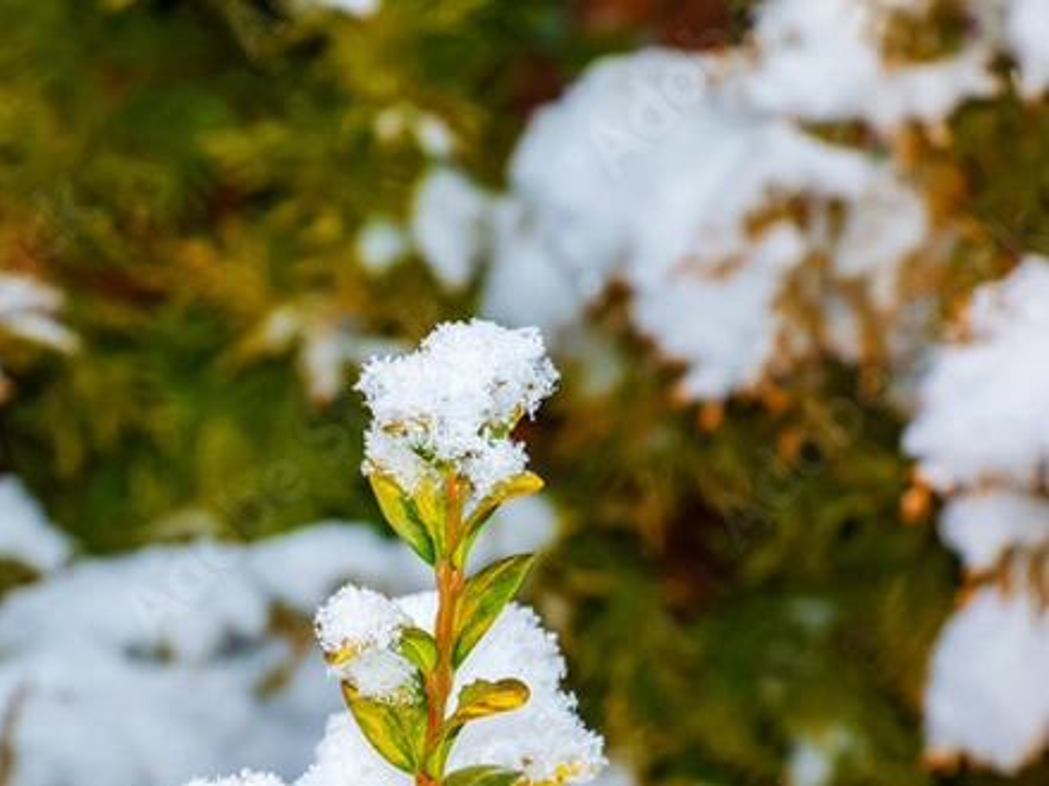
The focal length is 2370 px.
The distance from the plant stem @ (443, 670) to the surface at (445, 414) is 4.0 centimeters.
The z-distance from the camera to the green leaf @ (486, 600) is 36.8 centimeters.
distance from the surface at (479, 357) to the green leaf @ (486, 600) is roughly 3.8 centimeters
